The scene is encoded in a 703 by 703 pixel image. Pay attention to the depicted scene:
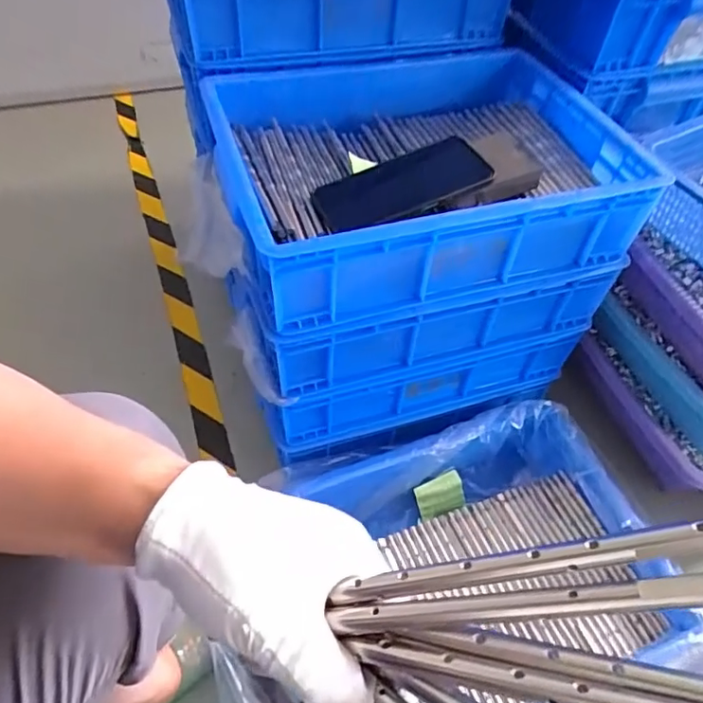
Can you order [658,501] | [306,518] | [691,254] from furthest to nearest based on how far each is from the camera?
[658,501], [691,254], [306,518]

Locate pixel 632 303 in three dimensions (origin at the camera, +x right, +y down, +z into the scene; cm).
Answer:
(37.7, -6.4, 74.1)

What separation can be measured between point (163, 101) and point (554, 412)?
1.284m

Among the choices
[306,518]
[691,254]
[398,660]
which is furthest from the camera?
[691,254]

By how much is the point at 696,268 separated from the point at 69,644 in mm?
700

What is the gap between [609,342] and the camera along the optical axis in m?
0.804

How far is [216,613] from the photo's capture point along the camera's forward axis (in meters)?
0.197

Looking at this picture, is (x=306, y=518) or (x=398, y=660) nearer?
(x=398, y=660)

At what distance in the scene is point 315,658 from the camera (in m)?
0.195

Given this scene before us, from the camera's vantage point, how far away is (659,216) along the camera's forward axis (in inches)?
25.67

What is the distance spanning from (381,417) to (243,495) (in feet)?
1.581

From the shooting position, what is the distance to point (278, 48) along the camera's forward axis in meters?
0.644

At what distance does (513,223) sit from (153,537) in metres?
0.412

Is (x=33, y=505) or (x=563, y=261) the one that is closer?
(x=33, y=505)

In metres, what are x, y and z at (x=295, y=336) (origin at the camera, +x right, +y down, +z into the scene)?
(-0.053, -0.014, 0.521)

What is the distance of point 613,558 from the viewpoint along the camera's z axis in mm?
179

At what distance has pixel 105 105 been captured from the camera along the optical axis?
52.44 inches

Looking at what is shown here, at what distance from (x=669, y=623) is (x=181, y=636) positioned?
0.516 metres

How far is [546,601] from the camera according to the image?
18.3 cm

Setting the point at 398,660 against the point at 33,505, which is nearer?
the point at 398,660

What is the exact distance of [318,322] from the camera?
52.5 centimetres

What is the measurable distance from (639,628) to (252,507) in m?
0.565

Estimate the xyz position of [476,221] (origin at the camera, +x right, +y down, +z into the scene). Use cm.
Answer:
(10.9, -11.4, 48.2)
